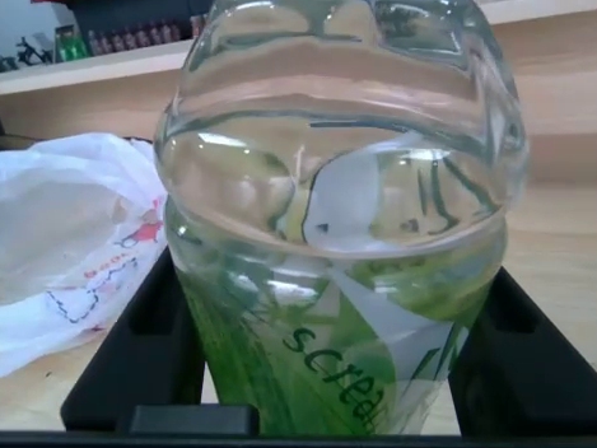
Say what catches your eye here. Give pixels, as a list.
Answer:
- bottle (341, 251)

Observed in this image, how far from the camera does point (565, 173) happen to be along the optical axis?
464 mm

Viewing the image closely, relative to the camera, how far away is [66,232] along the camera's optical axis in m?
0.55

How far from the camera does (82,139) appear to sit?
1.701 ft

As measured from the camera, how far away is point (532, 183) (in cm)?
46.1

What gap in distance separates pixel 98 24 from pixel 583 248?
2.67m

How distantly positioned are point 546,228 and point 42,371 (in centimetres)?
46.7

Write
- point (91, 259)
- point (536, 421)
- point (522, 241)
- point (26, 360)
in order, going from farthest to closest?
point (91, 259)
point (522, 241)
point (26, 360)
point (536, 421)

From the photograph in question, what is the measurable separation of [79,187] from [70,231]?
0.06 meters

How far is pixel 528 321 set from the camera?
0.279 ft

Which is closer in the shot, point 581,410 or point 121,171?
point 581,410

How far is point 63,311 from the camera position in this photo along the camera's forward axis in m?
0.36

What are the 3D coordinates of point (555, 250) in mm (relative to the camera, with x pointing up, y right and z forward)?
(-23, 224, 369)

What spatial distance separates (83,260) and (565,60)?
0.61m

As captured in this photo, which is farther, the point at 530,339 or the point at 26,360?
the point at 26,360

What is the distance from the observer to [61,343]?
1.113 feet

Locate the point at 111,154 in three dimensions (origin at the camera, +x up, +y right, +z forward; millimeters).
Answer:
(88, -239, 525)

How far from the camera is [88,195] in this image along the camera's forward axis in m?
0.54
